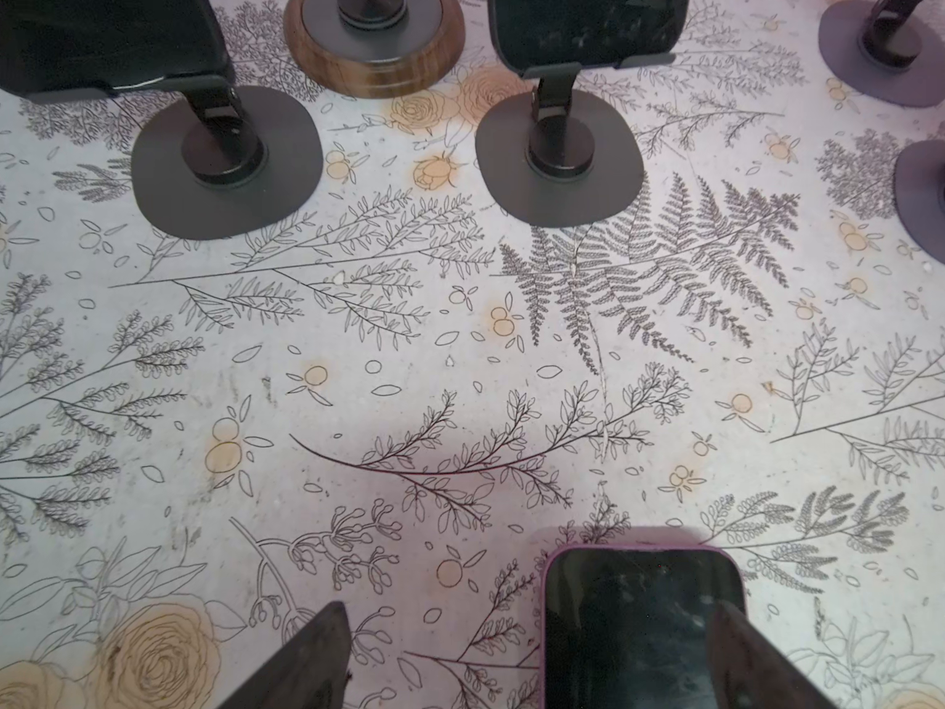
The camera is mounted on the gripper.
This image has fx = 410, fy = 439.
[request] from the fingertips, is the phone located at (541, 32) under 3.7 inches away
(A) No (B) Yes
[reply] (A)
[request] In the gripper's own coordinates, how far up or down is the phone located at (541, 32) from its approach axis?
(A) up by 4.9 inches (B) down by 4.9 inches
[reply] (A)
